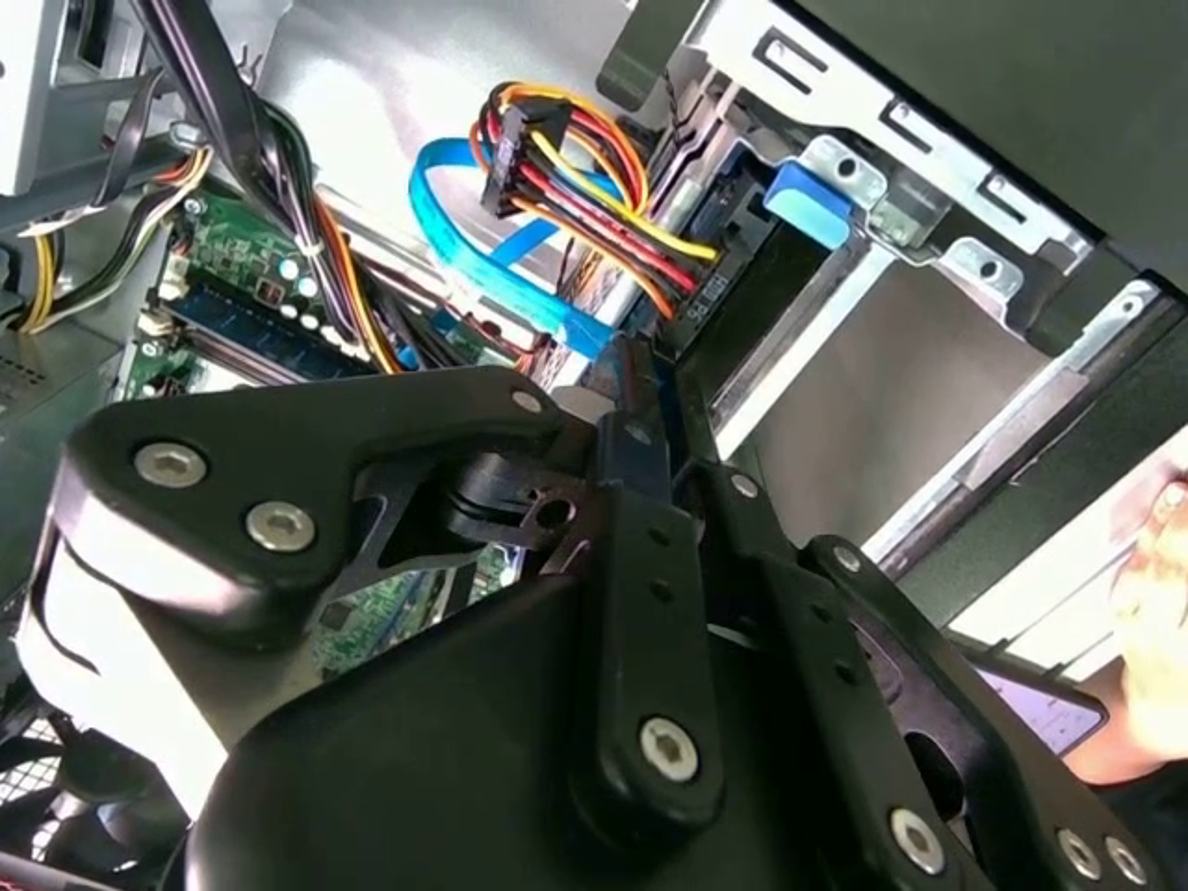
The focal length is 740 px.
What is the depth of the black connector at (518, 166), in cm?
15.3
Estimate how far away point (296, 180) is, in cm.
22.4
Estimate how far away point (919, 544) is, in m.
0.163
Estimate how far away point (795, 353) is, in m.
0.159
